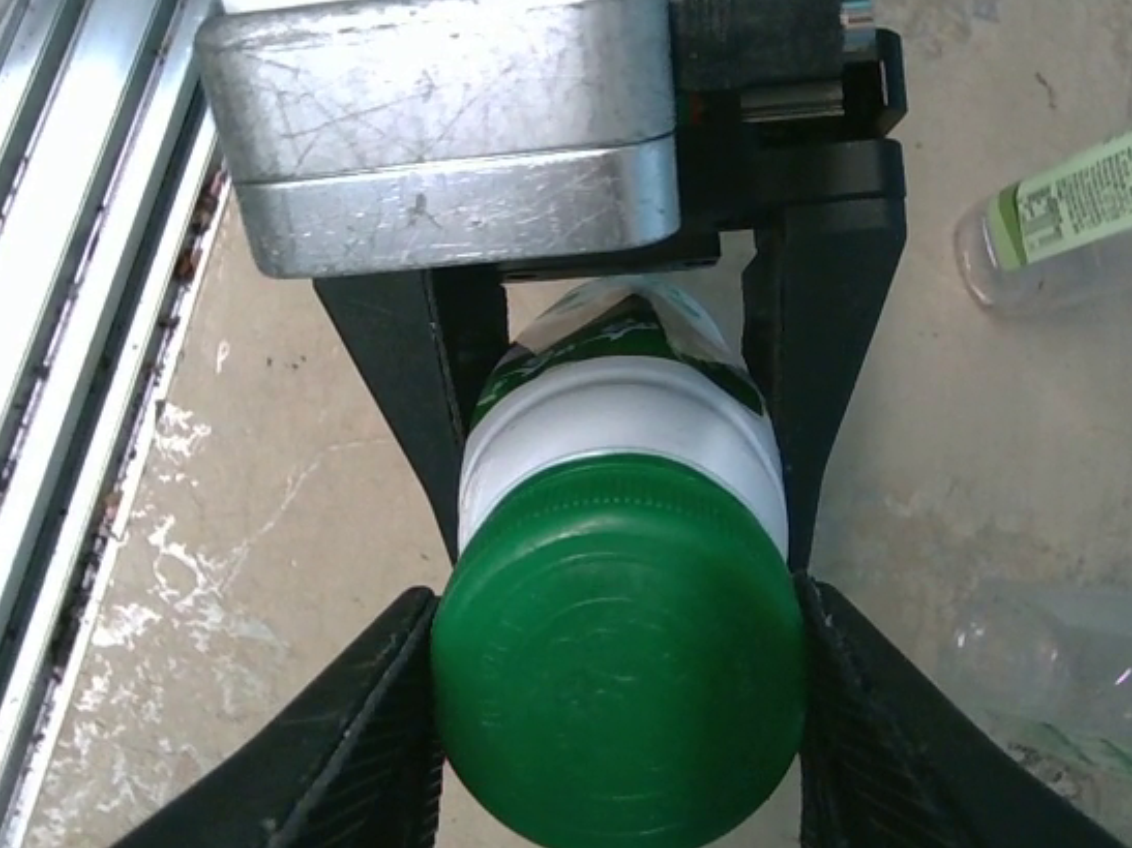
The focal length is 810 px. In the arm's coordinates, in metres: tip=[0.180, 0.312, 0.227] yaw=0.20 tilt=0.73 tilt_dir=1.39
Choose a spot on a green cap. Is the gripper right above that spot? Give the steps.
Green cap: at (617, 633)
Where the gripper would land: (619, 627)
Gap right in the picture ≈ -0.005 m
Gap up in the picture ≈ 0.002 m
Picture right, in the arm's axes = (cos(yaw), sin(yaw)) = (cos(0.20), sin(0.20)) = (0.980, 0.199)
Picture up, in the arm's axes = (-sin(yaw), cos(yaw)) = (-0.199, 0.980)
Move = gap right · picture right + gap up · picture up = -0.005 · (0.980, 0.199) + 0.002 · (-0.199, 0.980) = (-0.005, 0.001) m
New position = tip + move = (0.180, 0.312) + (-0.005, 0.001) = (0.175, 0.313) m
Distance to move = √((-0.005)² + 0.001²) = 0.005 m
Lined up (within 0.02 m)? 0.005 < 0.02, so yes
